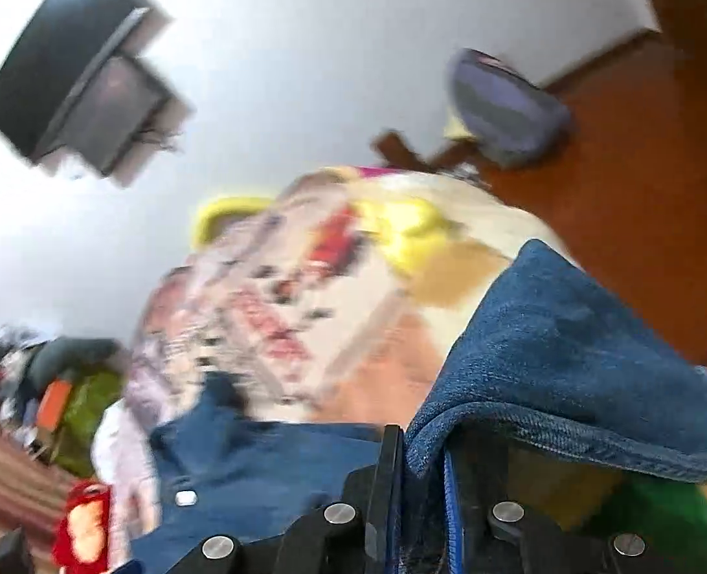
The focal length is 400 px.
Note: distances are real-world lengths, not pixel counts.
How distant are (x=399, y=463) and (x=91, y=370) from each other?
2.108m

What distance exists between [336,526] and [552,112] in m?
1.447

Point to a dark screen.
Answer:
(78, 70)

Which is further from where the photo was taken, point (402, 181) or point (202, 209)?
point (202, 209)

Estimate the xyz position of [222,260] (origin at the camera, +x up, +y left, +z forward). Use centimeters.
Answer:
(5.8, 27.2, 79.2)

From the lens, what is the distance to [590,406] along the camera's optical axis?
97 millimetres

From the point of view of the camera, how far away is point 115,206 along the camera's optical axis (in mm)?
1419

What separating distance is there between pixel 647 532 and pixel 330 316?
1.195ft

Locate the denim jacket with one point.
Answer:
[577,367]

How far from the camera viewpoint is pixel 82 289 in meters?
1.570

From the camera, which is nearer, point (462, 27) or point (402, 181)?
point (402, 181)

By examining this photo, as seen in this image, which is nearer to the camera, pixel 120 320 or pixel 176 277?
pixel 176 277

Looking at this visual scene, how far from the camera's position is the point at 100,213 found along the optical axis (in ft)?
4.645

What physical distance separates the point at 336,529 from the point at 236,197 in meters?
1.585

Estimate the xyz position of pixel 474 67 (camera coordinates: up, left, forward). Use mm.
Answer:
(805, -398, 1233)

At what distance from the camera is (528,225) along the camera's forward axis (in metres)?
0.497

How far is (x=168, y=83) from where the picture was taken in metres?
1.212

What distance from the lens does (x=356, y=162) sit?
1540mm

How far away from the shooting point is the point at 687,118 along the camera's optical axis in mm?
914
